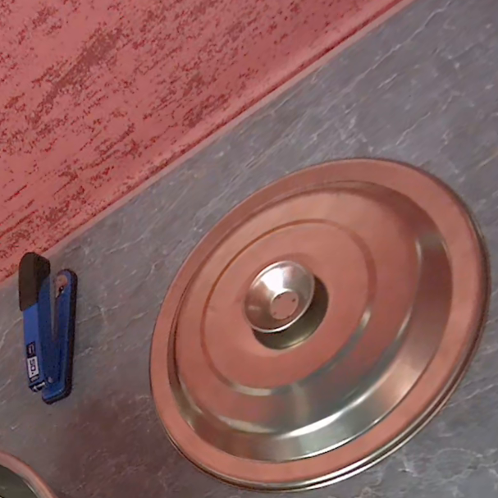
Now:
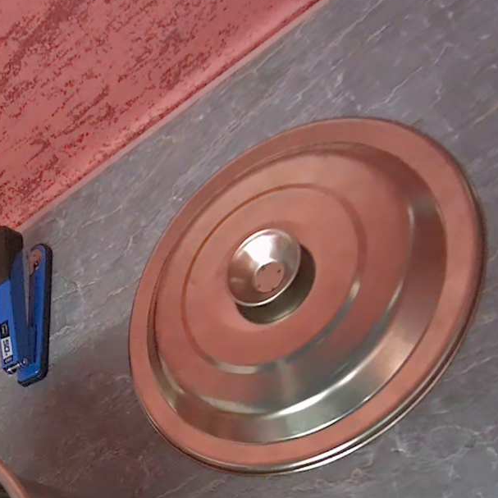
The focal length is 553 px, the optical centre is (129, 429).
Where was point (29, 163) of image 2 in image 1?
[57, 193]
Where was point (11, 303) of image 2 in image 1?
[37, 325]
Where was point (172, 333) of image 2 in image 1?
[191, 356]
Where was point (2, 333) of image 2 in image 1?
[29, 353]
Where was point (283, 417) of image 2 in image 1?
[296, 437]
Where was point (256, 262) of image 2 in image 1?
[272, 291]
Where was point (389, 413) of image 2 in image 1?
[397, 435]
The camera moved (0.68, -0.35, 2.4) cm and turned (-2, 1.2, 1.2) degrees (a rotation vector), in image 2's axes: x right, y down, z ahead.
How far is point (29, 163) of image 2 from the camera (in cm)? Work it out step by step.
Same point in image 1: (57, 193)
Lens distortion: small, but non-square pixels can throw off triangulation
Estimated depth ≈ 61.9 cm
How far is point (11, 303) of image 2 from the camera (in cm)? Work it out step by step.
Same point in image 1: (37, 325)
Lens distortion: small, but non-square pixels can throw off triangulation
Estimated depth ≈ 54.0 cm
